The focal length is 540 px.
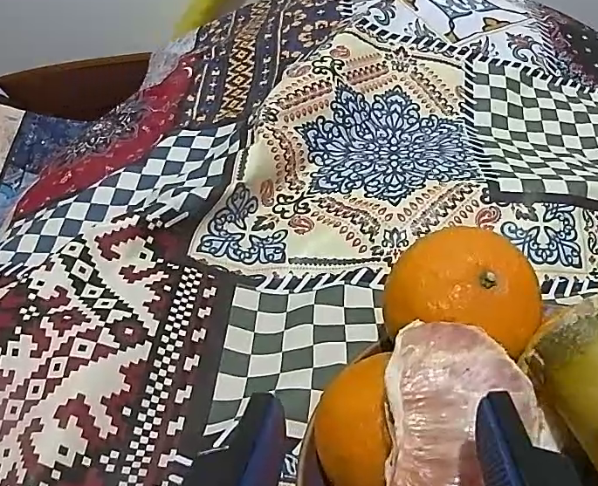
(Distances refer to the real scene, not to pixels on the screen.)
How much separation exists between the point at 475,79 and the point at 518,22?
0.121 metres

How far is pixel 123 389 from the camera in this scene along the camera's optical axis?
0.204m

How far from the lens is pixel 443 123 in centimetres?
39.6

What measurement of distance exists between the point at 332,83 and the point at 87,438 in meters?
0.285

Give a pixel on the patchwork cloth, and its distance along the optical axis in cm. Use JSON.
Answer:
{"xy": [385, 128], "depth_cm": 38.6}

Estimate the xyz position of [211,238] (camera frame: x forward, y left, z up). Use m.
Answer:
(0.297, 0.049, 0.003)

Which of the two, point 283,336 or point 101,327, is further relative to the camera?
point 283,336

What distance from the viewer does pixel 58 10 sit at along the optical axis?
124.0 cm

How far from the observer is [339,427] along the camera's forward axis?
159mm

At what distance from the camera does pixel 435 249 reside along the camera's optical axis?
20.3 centimetres

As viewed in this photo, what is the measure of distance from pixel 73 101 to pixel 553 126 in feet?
2.192

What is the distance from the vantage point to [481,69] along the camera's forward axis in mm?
422

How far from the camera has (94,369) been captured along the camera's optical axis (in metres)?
0.203

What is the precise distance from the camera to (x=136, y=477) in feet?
0.582

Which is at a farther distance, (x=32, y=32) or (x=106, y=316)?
(x=32, y=32)

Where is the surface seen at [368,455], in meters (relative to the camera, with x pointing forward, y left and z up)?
(0.151, -0.020, -0.064)

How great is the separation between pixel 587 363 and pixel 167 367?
164mm

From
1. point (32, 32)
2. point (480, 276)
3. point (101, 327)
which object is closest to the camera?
point (480, 276)
